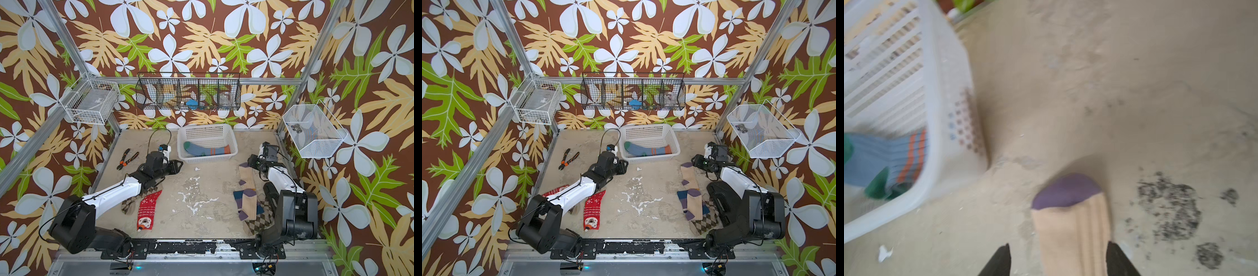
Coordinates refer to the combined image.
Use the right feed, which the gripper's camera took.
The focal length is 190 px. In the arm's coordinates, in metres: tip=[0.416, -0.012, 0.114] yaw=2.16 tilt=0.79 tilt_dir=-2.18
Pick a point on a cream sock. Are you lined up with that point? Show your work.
Cream sock: pixel (1075, 243)
Where the gripper would land if lowered straight down: (1092, 230)
Offset right in the image: about -0.017 m
Offset up in the image: about -0.011 m
Image right, in the arm's axes = (cos(yaw), sin(yaw)) = (cos(2.16), sin(2.16)) = (-0.556, 0.831)
Image up, in the arm's axes = (-sin(yaw), cos(yaw)) = (-0.831, -0.556)
Move = offset right * image right + offset up * image up = -0.017 * (-0.556, 0.831) + (-0.011) * (-0.831, -0.556) = (0.019, -0.008) m
New position = tip + move = (0.416, -0.012) + (0.019, -0.008) = (0.435, -0.020) m
Distance to move = sqrt(0.019^2 + (-0.008)^2) = 0.021 m
Lined up (within 0.02 m)? 0.021 >= 0.02, so no
